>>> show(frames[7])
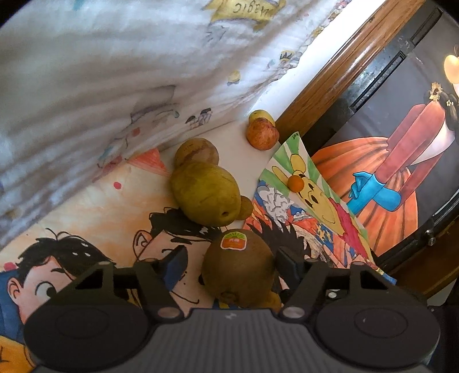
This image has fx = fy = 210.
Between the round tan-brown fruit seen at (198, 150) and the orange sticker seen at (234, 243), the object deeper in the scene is the round tan-brown fruit.
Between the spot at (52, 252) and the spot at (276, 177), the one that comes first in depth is the spot at (52, 252).
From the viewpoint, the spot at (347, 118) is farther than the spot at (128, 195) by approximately 45.2 centimetres.
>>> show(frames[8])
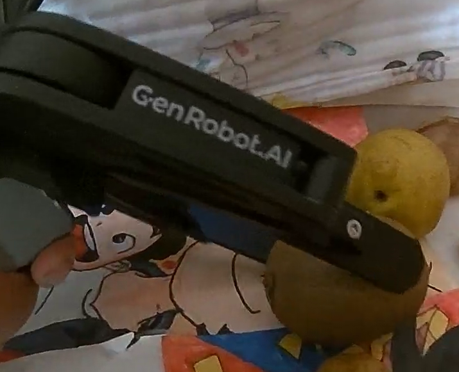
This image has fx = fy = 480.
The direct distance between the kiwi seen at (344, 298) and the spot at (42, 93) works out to 11.8 centimetres.
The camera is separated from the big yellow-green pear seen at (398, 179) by 20.0 centimetres.
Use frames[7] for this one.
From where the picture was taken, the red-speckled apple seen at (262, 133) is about 38.4 centimetres away.
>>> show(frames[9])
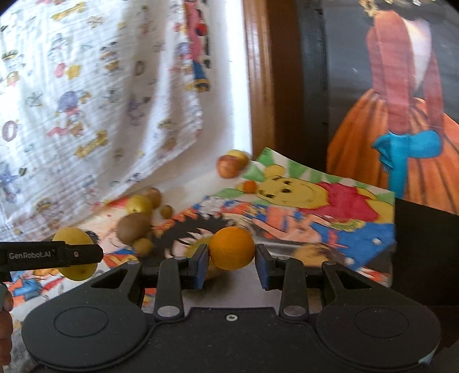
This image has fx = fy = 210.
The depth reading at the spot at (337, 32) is 47.9 centimetres.
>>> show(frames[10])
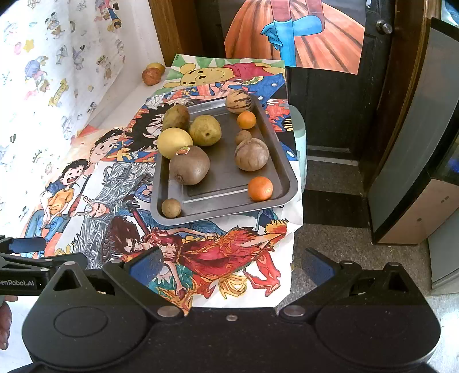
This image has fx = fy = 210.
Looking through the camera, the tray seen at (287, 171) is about 29.3 centimetres away.
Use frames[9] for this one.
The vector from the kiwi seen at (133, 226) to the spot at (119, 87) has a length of 26.0 centimetres.
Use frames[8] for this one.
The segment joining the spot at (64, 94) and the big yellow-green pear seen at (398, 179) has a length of 16.0 centimetres.
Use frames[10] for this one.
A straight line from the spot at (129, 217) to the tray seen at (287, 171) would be 23.3 centimetres long.
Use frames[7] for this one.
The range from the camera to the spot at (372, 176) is 66.7 centimetres.
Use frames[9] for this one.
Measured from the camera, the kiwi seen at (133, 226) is 31.0 centimetres away.
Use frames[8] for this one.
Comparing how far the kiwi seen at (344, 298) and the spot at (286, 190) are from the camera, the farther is the kiwi seen at (344, 298).
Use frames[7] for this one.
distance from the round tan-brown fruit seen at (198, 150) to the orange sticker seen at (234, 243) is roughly 11.1 centimetres
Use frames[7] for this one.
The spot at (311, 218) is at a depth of 32.6 centimetres.
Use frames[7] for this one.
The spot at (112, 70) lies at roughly 5.0 centimetres from the camera.
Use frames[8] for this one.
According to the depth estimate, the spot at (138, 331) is 19.2 centimetres from the camera.
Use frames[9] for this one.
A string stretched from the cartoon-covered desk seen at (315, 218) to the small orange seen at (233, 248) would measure 23.2 centimetres.
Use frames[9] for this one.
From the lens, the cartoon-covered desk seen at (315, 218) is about 32.2 centimetres away.
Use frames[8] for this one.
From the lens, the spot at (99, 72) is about 8.1 centimetres away.
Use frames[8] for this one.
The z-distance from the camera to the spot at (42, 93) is 7.5 centimetres.
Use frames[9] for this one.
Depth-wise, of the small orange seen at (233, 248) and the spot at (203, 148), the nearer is the small orange seen at (233, 248).
